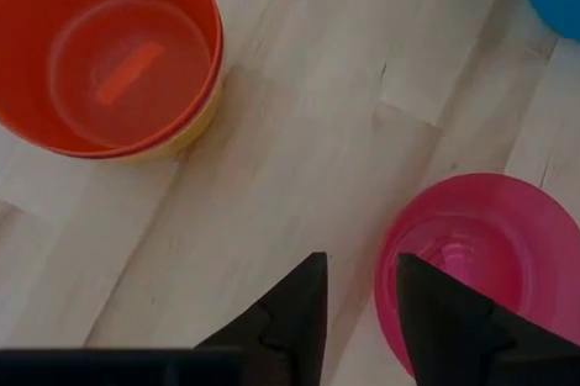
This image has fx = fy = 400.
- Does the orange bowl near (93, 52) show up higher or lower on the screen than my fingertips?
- Higher.
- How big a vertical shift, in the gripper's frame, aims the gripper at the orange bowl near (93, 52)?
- Up 2.4 inches.
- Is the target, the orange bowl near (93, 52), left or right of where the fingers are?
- Left.
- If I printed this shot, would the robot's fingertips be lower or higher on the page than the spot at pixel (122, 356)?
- Higher.
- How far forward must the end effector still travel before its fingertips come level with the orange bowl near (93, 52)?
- 5.9 inches.
